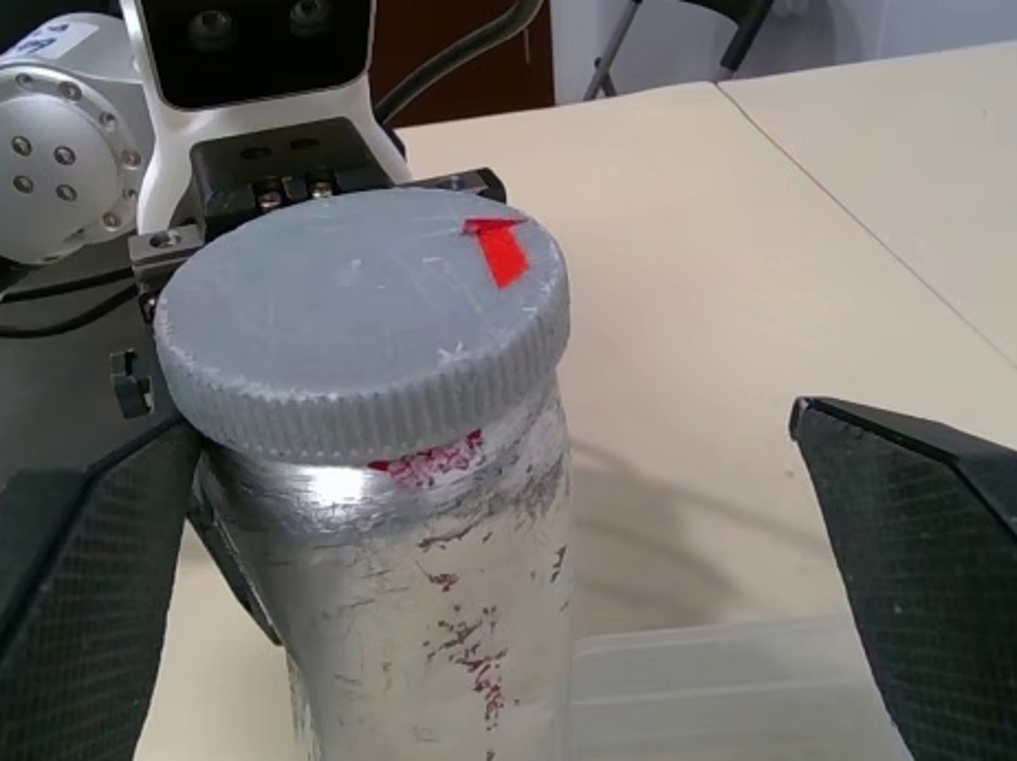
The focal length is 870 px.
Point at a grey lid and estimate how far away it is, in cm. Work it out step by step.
Pixel: (344, 333)
Endpoints: (160, 355), (566, 301)
Span in the image = √((566 − 160)² + (355 − 301)²) = 410 px
Real span ≈ 4.3 cm
Depth = focal length × real span ÷ span in the image = 870 × 4.3 ÷ 410 = 9.1 cm
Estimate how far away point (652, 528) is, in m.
0.324
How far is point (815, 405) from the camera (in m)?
0.098
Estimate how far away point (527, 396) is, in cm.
9.0
